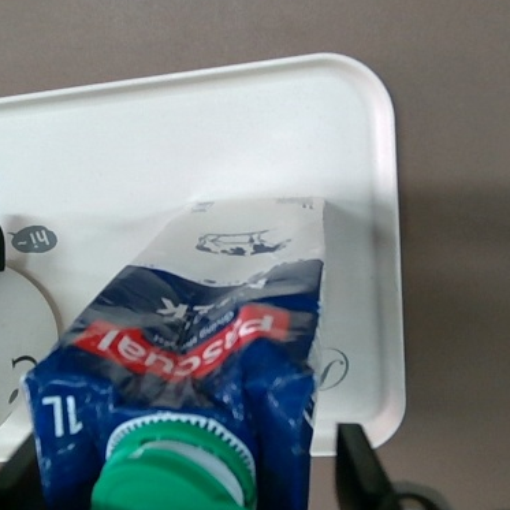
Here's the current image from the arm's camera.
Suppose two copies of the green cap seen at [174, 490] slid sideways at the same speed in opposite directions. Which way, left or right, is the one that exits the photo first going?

Left.

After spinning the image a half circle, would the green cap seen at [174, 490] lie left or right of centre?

Right.

